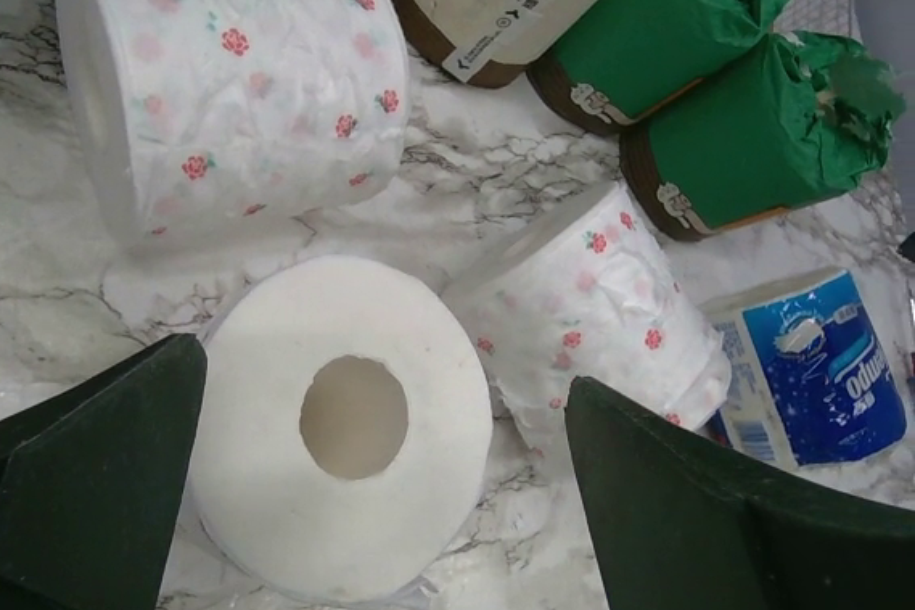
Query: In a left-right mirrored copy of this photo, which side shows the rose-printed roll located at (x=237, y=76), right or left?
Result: right
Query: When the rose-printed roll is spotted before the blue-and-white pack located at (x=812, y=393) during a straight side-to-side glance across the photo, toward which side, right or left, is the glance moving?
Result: right
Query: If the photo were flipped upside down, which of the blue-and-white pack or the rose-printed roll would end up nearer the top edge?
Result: the blue-and-white pack
